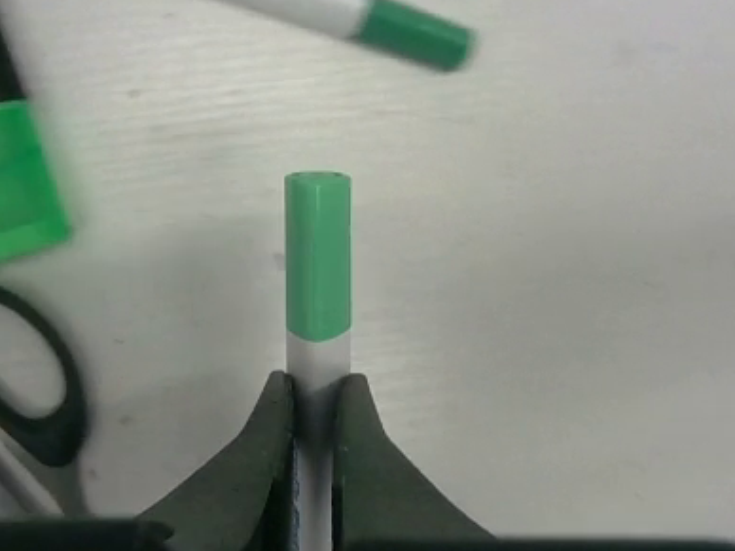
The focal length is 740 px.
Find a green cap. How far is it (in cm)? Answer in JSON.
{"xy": [415, 33], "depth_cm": 18.5}
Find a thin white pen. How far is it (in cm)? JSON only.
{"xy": [317, 279], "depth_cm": 13.2}
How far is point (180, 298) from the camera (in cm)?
18.4
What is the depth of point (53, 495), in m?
0.18
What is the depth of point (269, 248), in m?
0.19
